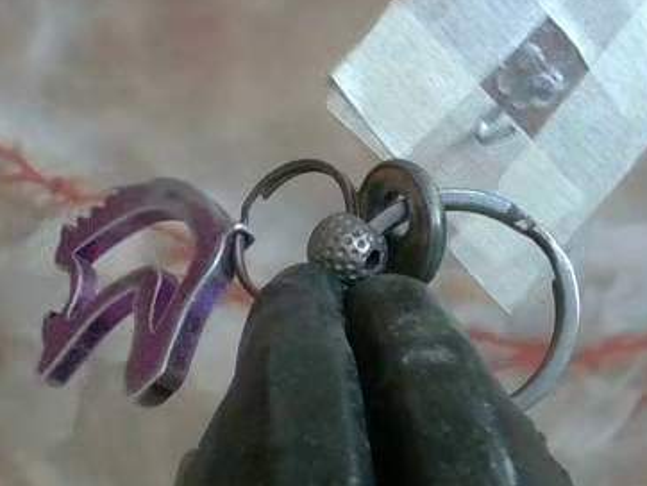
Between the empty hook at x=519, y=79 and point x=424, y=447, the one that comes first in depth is point x=424, y=447.
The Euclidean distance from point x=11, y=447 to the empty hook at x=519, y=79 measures 198 millimeters.
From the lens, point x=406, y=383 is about 67 millimeters away.
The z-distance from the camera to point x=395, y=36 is 204 millimeters.
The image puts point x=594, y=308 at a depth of 260 millimeters.
